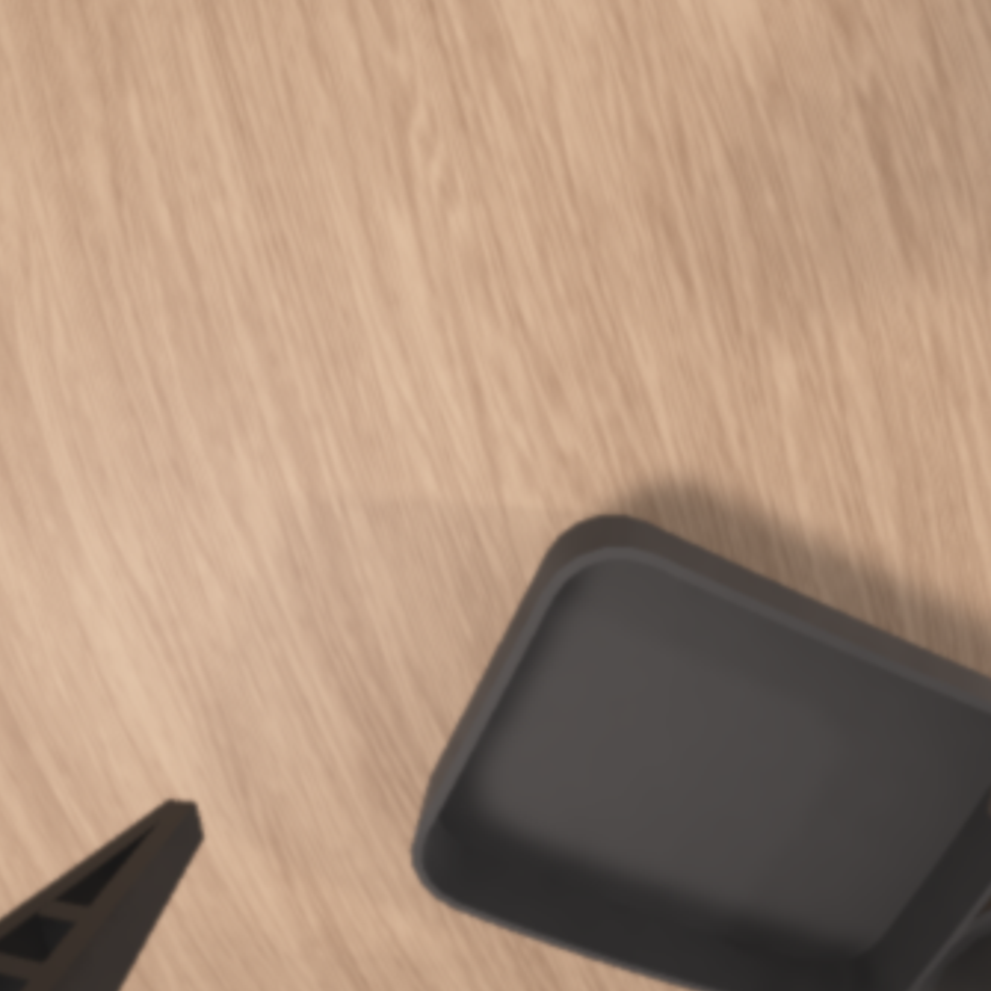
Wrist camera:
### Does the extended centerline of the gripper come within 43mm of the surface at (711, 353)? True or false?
False.

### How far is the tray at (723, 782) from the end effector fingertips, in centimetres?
Something like 24.1cm.

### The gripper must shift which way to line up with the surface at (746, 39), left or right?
Right.

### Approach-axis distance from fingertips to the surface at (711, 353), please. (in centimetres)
Approximately 20.8cm.

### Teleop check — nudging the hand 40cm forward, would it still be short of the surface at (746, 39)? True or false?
False.

